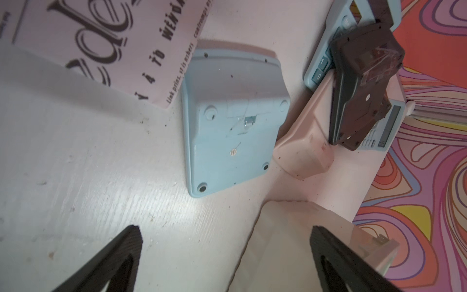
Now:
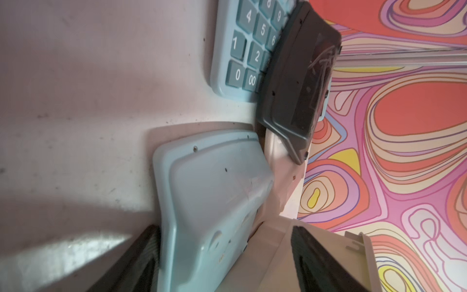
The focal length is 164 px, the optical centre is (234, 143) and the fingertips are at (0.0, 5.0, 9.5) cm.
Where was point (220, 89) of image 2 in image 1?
[308, 81]
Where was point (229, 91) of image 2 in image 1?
[311, 83]
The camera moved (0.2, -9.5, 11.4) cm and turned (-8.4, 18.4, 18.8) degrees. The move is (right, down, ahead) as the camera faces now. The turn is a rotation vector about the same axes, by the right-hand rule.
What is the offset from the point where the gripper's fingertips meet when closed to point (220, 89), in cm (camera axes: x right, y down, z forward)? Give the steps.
In image 1: (308, 81)
Lens distortion: small, but non-square pixels can throw off triangulation
Estimated depth ≈ 10.9 cm
Right of the camera ≈ -1.0 cm
Down from the camera ≈ -3.4 cm
From the fingertips = (right, down, depth) - fingertips = (-1.0, -3.4, 10.9) - (0.0, 5.0, 9.5) = (-1.0, -8.4, 1.4) cm
Would closing now pinch that exact spot? no
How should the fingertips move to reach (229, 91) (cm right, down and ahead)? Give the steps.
In image 1: (311, 83)
Lens distortion: small, but non-square pixels can throw off triangulation
Estimated depth ≈ 11.6 cm
Right of the camera ≈ -0.4 cm
Down from the camera ≈ -3.5 cm
From the fingertips = (right, down, depth) - fingertips = (-0.4, -3.5, 11.6) - (0.0, 5.0, 9.5) = (-0.4, -8.5, 2.1) cm
Would closing now pinch that exact spot? no
